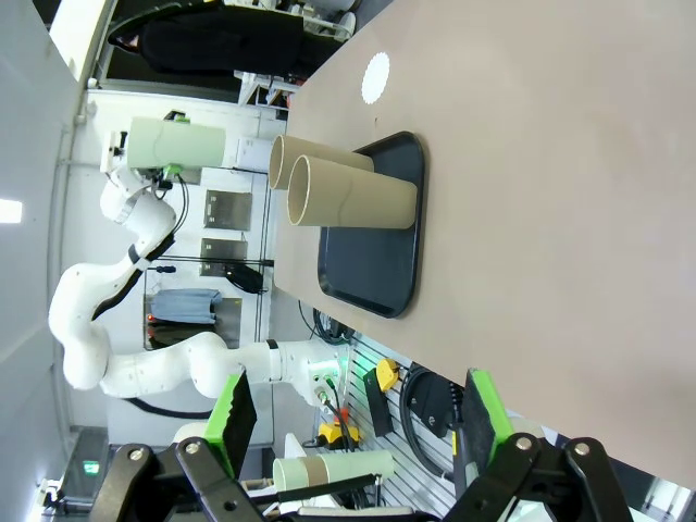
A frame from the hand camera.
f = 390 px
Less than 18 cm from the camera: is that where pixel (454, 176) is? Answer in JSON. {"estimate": false}
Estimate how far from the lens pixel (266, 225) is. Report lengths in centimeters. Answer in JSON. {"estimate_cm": 438.6}
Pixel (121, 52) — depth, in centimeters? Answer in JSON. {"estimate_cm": 355.4}
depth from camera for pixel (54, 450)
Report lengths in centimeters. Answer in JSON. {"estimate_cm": 302.6}
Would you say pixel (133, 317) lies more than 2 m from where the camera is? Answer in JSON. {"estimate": true}
